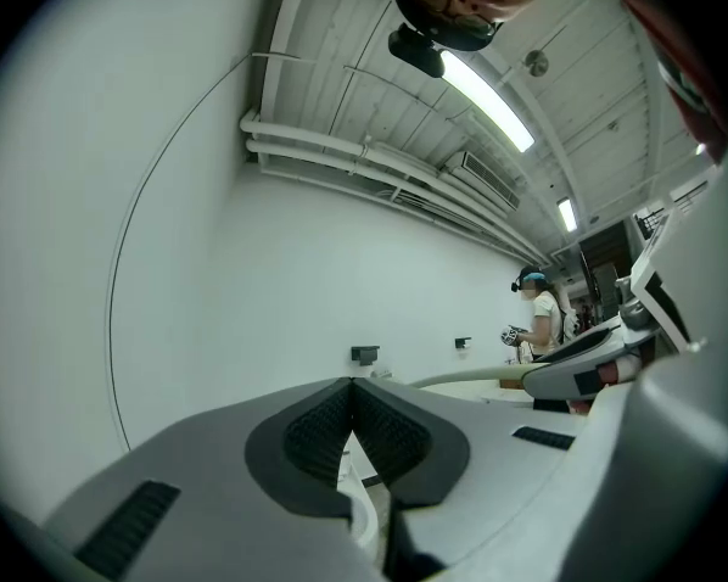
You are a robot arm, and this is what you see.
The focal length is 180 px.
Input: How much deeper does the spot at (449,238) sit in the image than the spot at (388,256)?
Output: Around 0.59 metres.
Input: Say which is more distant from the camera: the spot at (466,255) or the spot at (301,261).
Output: The spot at (466,255).
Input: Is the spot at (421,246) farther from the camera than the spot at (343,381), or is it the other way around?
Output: The spot at (421,246).
